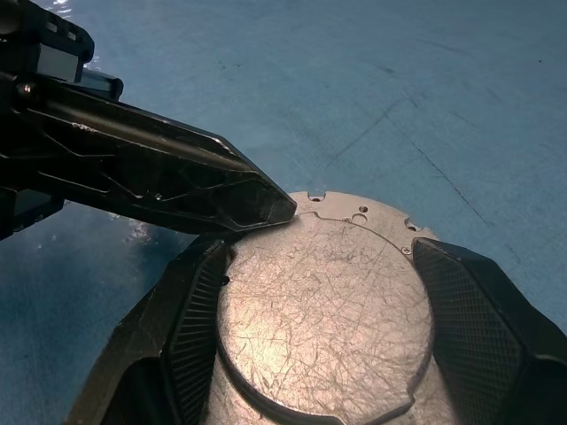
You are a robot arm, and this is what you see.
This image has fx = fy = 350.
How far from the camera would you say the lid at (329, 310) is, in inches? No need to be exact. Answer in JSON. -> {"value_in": 3}
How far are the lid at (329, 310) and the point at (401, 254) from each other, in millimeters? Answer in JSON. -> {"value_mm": 28}
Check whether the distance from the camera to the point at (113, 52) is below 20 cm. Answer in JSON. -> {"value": false}
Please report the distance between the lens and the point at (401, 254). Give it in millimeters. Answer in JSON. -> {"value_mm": 98}
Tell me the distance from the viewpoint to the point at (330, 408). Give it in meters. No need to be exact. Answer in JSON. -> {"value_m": 0.07}
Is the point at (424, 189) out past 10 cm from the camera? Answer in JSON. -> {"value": true}
